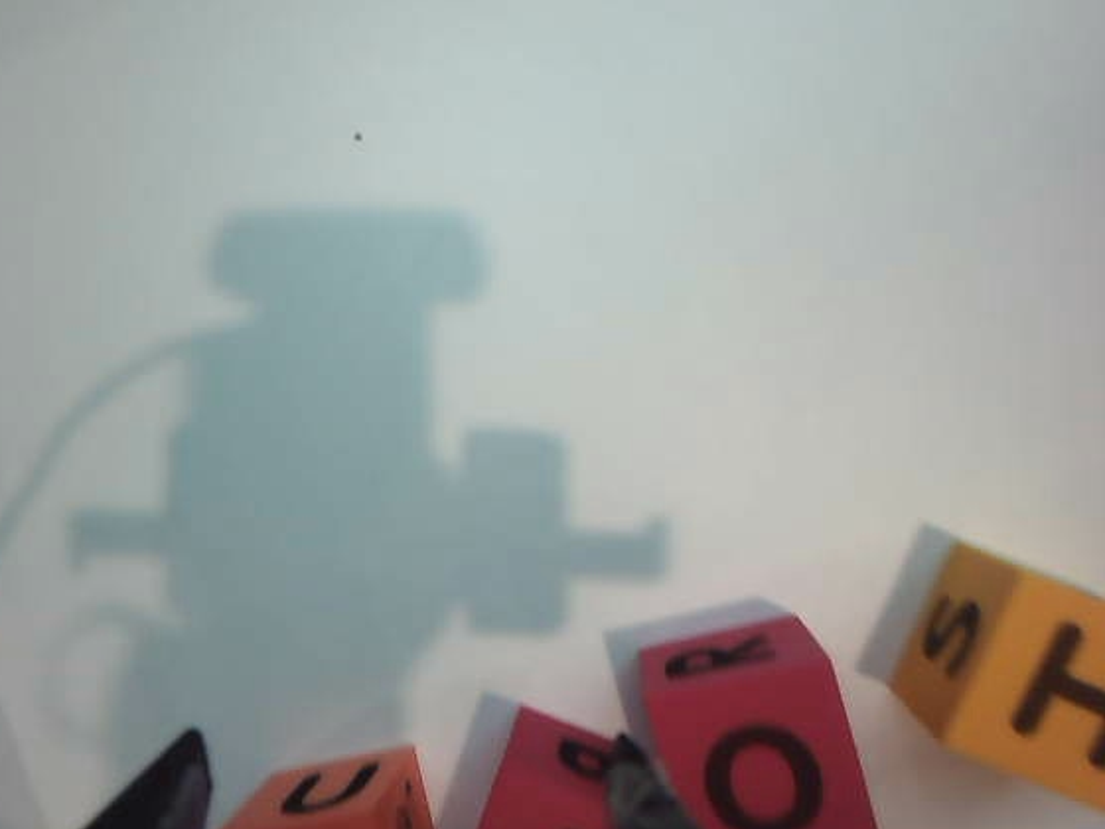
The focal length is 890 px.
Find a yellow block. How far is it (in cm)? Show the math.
Pixel: (1007, 666)
Opposite edges: (991, 762), (1063, 583)
Size in the image = √((1063 − 991)² + (762 − 583)²) = 193 px
True size ≈ 4.7 cm
Depth = focal length × true size ÷ size in the image = 890 × 4.7 ÷ 193 = 21.7 cm
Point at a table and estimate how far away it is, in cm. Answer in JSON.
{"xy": [636, 172], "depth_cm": 27.8}
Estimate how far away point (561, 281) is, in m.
0.28
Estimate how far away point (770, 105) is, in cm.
26.9
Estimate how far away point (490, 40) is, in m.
0.28
